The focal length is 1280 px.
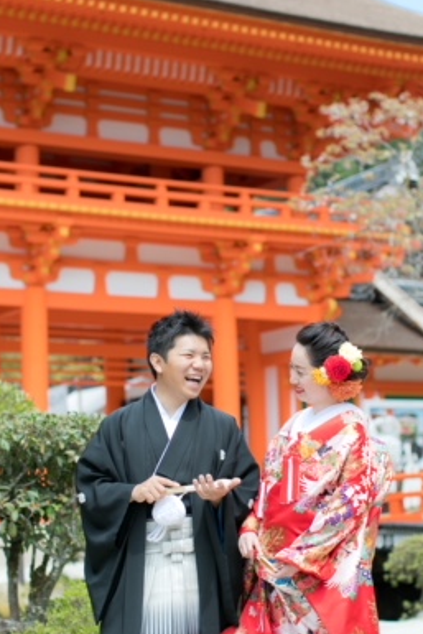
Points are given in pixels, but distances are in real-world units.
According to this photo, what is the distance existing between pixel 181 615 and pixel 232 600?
0.19 metres

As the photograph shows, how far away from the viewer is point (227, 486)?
4155 millimetres

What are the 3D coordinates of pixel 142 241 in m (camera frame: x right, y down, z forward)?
(-0.90, -0.98, 16.61)

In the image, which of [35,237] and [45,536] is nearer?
[45,536]

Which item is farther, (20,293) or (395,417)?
(395,417)

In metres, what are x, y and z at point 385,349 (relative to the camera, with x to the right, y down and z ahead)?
(2.74, 0.52, 20.11)

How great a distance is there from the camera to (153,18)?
50.0 ft

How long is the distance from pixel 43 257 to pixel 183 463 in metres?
11.4

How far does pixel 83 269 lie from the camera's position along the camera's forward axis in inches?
638

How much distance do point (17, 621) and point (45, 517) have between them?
0.78m

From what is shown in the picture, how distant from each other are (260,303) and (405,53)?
3882mm

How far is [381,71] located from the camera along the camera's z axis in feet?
58.1

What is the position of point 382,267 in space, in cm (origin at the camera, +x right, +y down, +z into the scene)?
(238, -69, 1780)

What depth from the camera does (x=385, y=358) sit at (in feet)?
66.7

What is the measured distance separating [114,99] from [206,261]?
97.0 inches

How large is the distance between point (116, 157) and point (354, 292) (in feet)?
20.2

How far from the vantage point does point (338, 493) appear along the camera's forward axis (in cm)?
420

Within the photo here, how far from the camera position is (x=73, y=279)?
16.1 metres

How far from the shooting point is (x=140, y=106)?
17.2 metres

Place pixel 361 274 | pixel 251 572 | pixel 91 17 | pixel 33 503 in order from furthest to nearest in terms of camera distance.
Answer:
pixel 361 274 → pixel 91 17 → pixel 33 503 → pixel 251 572

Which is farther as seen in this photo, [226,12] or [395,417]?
[395,417]

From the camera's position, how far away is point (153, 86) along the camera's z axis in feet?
55.6

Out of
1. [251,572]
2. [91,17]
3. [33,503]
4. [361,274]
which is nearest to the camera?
[251,572]
